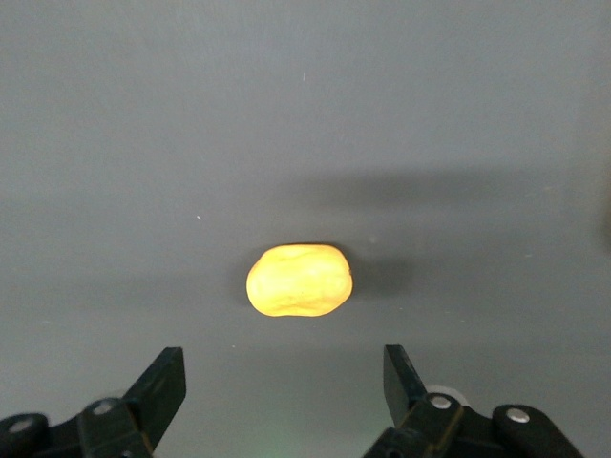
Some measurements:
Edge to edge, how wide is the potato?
0.063 m

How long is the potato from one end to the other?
0.092 m

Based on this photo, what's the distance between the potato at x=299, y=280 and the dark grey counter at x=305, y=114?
0.135 m

